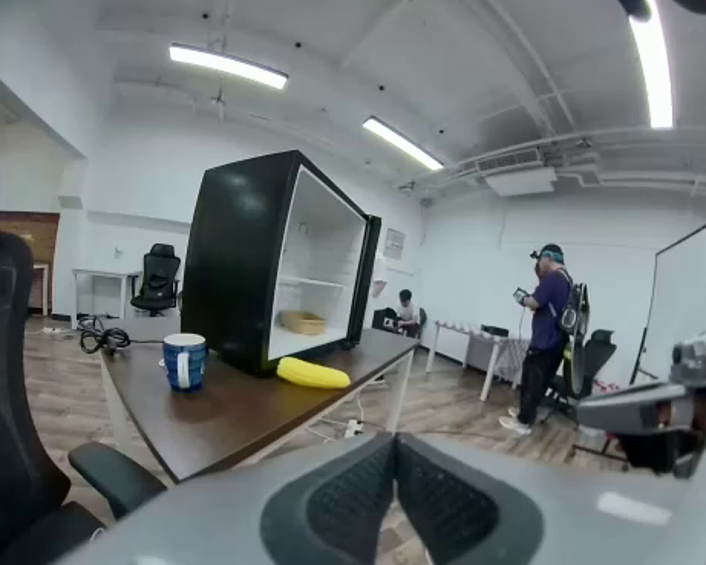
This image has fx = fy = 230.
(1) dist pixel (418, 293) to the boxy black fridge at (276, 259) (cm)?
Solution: 434.5 cm
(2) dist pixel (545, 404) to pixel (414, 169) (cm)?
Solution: 421.8 cm
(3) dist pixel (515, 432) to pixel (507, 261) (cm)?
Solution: 259.7 cm
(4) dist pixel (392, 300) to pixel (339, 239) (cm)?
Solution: 383.3 cm
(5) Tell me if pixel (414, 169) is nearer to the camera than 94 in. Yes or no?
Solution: no
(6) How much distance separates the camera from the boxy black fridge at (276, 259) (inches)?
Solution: 18.9 in
